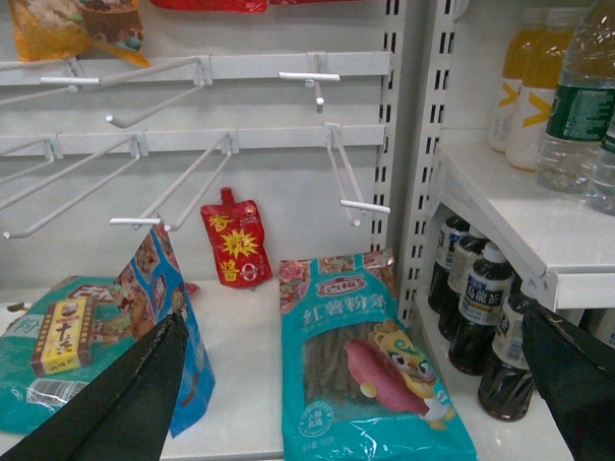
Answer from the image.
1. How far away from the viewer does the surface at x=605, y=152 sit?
Approx. 40.1 centimetres
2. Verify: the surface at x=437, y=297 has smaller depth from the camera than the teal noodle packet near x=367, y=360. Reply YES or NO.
NO
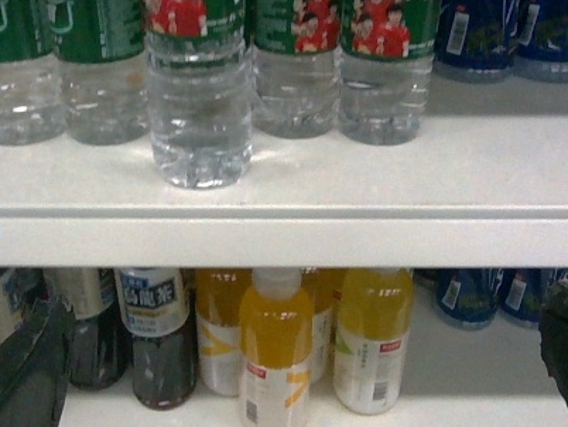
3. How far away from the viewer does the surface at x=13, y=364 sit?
Approx. 8.0 centimetres
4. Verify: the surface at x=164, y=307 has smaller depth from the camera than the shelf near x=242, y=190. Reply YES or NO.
NO
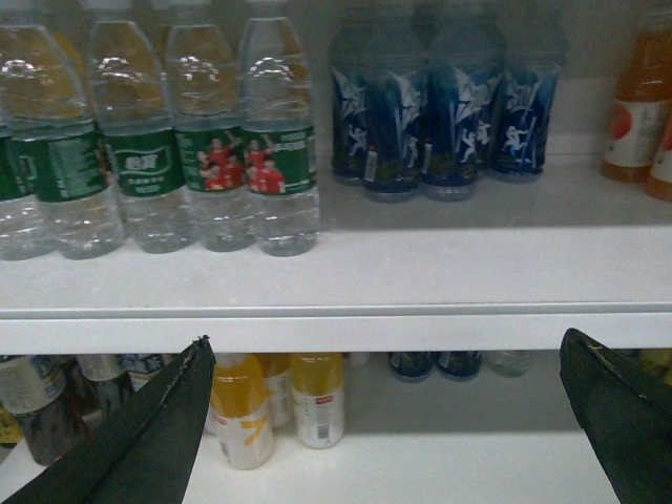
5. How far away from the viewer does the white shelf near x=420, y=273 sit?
Approx. 37.3 centimetres
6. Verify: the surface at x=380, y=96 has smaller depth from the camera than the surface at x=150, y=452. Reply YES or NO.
NO
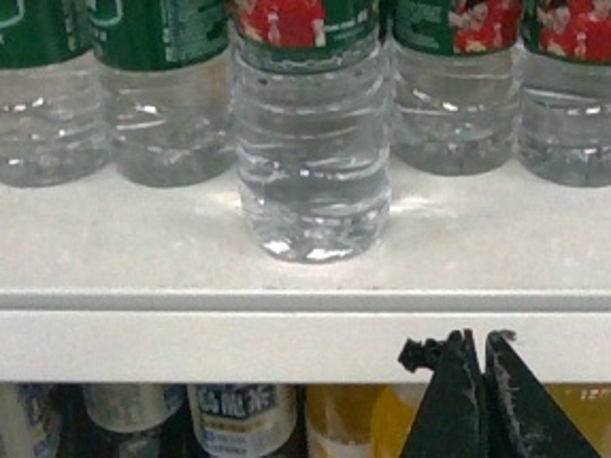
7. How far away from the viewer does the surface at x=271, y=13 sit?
Approx. 28.9 centimetres
